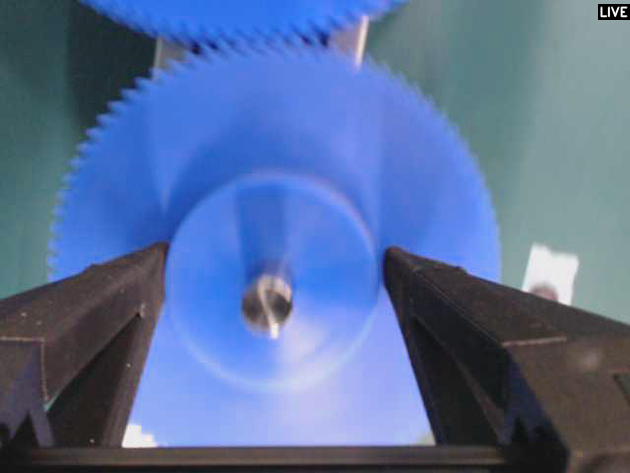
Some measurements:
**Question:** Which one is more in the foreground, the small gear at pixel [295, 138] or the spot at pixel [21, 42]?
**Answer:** small gear at pixel [295, 138]

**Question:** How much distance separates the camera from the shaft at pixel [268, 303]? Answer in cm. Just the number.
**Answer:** 15.2

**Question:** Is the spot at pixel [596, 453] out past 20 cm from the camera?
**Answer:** no

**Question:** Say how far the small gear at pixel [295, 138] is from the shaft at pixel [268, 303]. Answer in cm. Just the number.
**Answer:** 4.0

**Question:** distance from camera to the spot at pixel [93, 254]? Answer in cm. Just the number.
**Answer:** 16.9

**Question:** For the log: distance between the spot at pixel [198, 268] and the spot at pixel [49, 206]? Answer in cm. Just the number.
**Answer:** 8.8

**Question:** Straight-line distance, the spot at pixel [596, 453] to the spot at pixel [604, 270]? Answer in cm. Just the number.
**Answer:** 16.5

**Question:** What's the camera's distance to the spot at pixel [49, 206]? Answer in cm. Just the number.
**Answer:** 21.3

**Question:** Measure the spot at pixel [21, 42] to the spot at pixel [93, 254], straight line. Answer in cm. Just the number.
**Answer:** 8.7

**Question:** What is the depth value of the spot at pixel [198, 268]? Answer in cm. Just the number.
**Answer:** 15.2

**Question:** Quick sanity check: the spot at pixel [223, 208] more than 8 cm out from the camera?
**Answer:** yes

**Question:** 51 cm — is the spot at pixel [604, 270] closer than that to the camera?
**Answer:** yes

